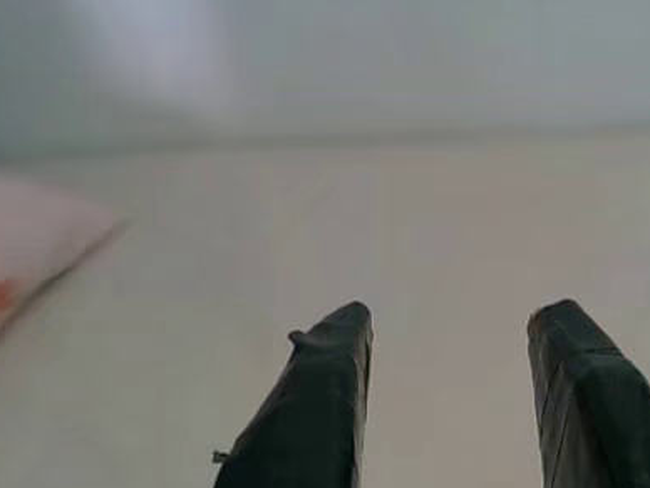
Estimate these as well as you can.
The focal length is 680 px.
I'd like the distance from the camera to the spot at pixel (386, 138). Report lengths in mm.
941
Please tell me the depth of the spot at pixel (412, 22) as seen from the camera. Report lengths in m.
0.86
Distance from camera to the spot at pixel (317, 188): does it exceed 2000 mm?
No
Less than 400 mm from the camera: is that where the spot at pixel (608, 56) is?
No
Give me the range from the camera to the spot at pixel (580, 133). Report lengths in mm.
881
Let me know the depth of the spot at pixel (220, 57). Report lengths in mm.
925
